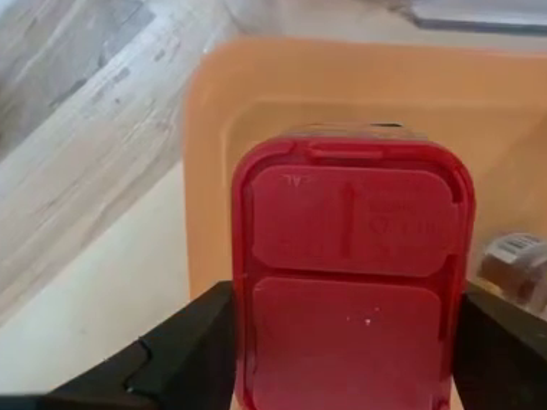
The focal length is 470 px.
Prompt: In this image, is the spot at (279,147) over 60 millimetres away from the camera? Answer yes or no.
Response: Yes

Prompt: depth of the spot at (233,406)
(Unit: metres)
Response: 0.195 metres

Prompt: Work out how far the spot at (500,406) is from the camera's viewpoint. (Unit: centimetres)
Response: 7.6 centimetres

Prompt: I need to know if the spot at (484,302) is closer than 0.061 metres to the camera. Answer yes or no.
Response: No

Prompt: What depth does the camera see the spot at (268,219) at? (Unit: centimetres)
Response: 9.5 centimetres

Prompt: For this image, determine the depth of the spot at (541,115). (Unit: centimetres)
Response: 19.1 centimetres

